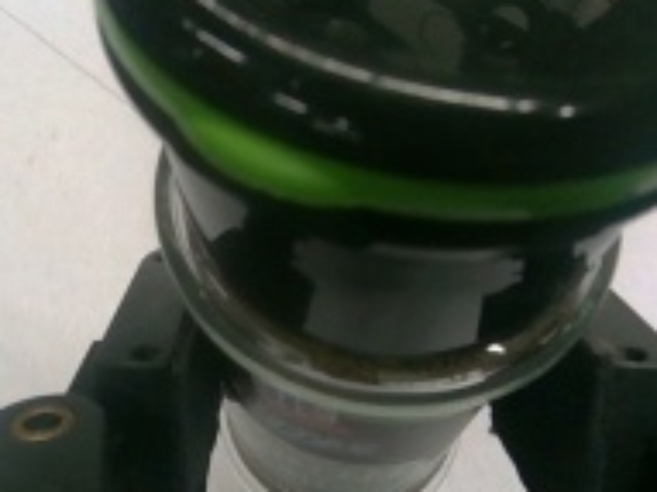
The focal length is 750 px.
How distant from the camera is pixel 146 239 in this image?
0.221m

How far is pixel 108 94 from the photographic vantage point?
0.254 meters

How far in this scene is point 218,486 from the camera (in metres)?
0.180

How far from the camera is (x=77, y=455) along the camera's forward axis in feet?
0.195

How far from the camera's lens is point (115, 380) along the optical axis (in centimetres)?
6.9

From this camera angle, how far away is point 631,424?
0.072 meters

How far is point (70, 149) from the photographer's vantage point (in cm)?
24.1
